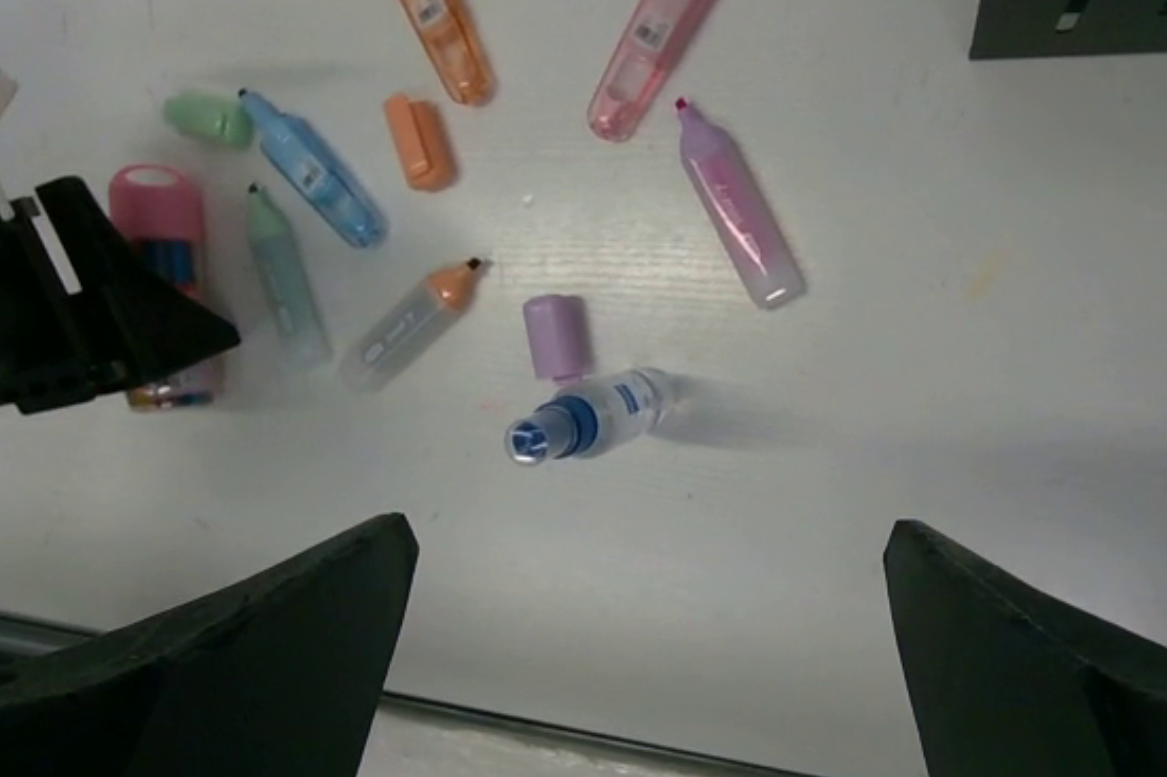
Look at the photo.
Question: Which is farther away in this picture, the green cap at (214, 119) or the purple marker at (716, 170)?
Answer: the green cap

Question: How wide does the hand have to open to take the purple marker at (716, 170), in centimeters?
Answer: 2.5cm

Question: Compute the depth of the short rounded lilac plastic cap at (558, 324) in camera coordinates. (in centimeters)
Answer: 40.3cm

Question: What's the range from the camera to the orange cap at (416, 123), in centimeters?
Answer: 40.9cm

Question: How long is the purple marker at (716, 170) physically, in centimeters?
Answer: 10.3cm

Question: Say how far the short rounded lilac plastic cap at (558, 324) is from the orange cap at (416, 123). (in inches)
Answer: 4.9in

